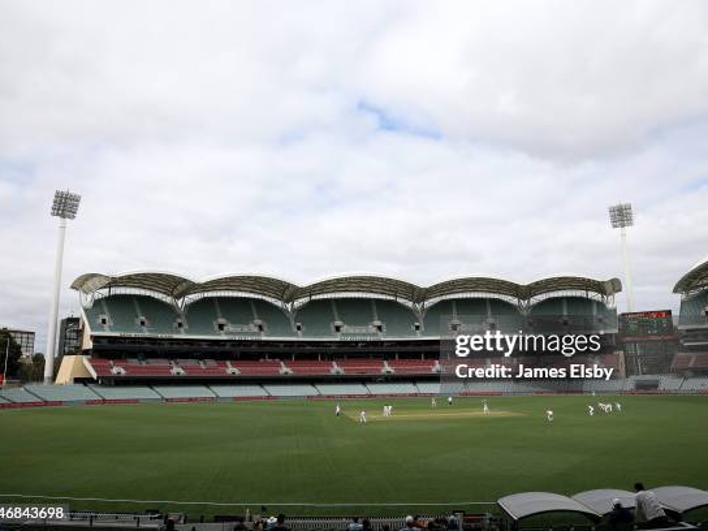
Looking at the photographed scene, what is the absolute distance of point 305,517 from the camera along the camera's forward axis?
15778 millimetres

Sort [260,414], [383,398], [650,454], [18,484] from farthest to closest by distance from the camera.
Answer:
[383,398], [260,414], [650,454], [18,484]

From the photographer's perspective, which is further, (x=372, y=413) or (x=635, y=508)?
(x=372, y=413)

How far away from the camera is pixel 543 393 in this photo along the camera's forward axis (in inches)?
2927

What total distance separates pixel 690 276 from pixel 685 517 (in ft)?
225

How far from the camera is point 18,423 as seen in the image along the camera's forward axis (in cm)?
4204

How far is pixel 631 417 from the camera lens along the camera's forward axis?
4249cm

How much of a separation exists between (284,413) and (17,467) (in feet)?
93.0

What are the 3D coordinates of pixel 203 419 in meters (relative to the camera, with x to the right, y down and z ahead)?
(-12.51, 12.86, 44.51)

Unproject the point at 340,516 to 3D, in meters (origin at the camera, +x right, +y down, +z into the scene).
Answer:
(-0.42, 7.72, 16.34)

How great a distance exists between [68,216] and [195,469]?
2694 inches

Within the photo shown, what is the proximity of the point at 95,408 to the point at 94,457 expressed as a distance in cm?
3654

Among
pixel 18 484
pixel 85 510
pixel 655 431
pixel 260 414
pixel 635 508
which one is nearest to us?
pixel 635 508

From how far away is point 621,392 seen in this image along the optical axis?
72.9 meters

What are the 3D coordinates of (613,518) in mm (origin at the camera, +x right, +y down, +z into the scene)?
(5173, 5044, 10416)

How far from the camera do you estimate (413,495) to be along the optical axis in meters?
18.3

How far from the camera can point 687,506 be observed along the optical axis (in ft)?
36.4

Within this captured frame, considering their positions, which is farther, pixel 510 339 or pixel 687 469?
pixel 510 339

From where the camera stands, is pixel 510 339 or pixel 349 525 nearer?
pixel 349 525

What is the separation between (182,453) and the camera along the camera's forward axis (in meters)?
27.2

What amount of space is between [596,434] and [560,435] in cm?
248

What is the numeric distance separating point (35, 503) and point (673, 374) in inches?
3301

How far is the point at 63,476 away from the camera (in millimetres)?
21876
